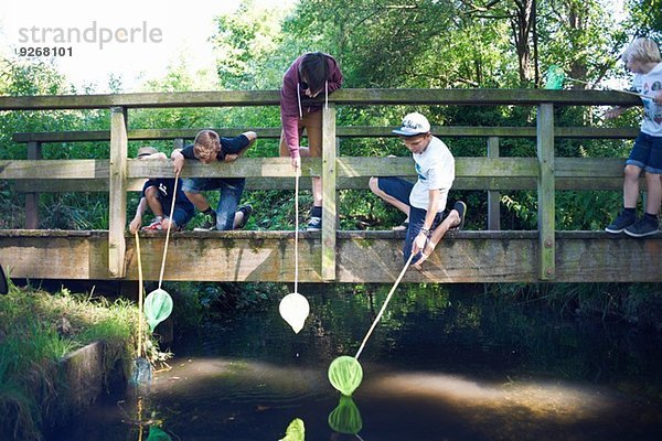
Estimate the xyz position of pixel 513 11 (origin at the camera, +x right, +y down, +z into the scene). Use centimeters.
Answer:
(418, -478, 1545)

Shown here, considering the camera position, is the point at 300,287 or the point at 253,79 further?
the point at 253,79

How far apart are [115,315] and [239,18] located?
36.8m

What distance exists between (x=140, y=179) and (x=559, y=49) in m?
10.7

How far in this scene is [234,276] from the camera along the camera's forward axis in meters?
5.56

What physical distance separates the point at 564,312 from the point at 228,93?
263 inches

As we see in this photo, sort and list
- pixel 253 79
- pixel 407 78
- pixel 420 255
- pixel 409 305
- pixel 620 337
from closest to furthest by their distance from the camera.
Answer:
pixel 420 255 < pixel 620 337 < pixel 409 305 < pixel 407 78 < pixel 253 79

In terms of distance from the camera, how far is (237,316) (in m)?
9.60

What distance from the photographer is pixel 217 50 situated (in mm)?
39125

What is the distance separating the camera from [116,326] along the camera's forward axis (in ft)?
18.0

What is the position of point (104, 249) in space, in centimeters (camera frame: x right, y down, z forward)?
(-189, 24, 564)

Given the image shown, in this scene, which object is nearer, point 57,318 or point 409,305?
point 57,318

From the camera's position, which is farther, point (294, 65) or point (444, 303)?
point (444, 303)

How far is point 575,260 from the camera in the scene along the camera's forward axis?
5379mm

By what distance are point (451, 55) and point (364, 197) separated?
4543 millimetres

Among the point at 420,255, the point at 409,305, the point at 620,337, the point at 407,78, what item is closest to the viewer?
the point at 420,255

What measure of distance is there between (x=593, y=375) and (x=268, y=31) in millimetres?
36559

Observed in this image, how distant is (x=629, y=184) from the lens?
5.18 m

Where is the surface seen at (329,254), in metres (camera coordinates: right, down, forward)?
(-0.01, 0.26, 5.27)

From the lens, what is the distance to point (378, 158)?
5.29 meters

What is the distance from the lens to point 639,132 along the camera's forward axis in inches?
222

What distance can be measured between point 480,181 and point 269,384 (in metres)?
2.78

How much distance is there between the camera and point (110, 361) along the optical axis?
530 centimetres
